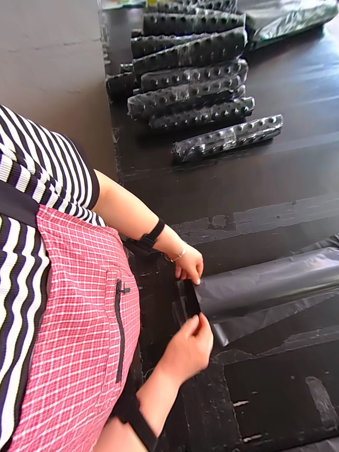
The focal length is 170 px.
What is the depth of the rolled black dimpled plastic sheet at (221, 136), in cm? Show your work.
Edge pixels: (172, 155), (283, 123)
True size ~ 42.9 cm
Size in pixels = sqrt((283 - 172)**2 + (155 - 123)**2) = 116 px
Depth = focal length * true size / size in pixels = 170 * 42.9 / 116 = 62.9 cm
